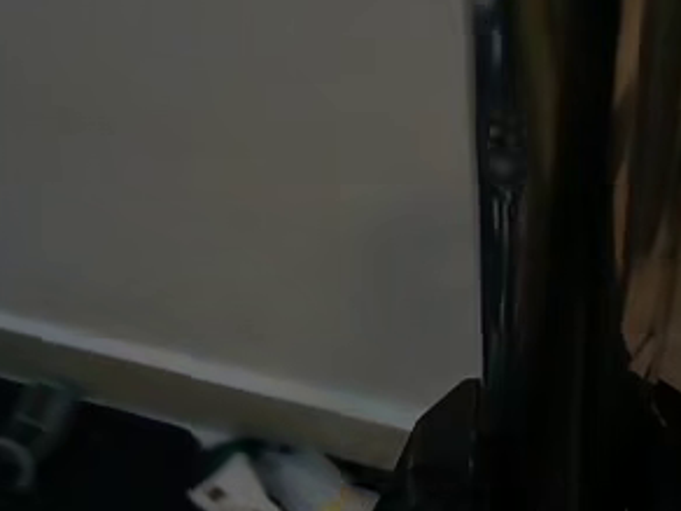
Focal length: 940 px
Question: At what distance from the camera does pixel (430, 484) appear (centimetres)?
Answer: 7.8

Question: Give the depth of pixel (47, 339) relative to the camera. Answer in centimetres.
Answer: 90.9

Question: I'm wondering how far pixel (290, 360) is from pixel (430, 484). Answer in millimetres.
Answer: 735

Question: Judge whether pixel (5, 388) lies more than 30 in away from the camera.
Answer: Yep

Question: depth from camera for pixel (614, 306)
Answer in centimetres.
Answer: 7.7

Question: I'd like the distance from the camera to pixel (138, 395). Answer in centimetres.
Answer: 91.0

